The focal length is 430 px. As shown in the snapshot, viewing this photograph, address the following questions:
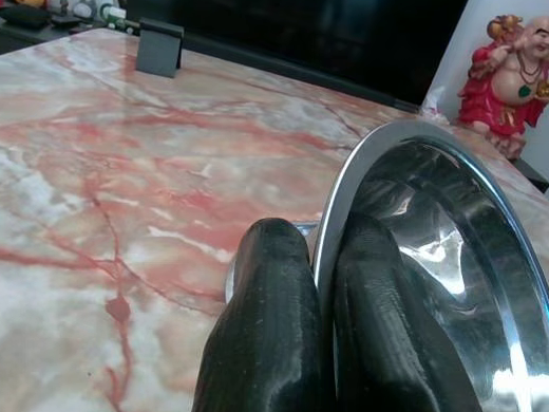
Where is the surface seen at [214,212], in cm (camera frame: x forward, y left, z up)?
(40.6, 5.7, -0.6)

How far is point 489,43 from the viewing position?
154.6 cm

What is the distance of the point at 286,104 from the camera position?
0.77 metres

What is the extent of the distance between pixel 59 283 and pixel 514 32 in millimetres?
1605

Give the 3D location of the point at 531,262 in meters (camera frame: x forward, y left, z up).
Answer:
(0.176, -0.108, -0.024)

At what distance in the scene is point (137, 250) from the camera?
1.092 feet

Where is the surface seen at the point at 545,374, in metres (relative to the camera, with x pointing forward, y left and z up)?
(0.170, -0.111, -0.069)

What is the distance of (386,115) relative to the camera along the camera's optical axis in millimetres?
897

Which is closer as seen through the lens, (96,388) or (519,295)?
(519,295)

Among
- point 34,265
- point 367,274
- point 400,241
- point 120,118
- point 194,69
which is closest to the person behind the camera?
point 367,274

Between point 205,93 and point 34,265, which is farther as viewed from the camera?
point 205,93

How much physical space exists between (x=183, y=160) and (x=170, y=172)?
0.04m

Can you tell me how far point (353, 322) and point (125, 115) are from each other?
0.54m

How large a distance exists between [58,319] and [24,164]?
0.641 ft

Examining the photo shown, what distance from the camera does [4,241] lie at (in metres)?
0.31

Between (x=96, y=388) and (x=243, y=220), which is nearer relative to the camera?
(x=96, y=388)

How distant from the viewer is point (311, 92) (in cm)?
89.2

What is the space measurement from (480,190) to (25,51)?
729 mm

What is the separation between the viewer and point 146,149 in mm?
482

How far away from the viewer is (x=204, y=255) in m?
0.35

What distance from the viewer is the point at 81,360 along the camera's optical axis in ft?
0.80

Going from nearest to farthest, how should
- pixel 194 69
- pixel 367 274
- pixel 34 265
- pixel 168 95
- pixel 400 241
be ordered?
pixel 367 274 < pixel 400 241 < pixel 34 265 < pixel 168 95 < pixel 194 69

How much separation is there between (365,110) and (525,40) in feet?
2.96
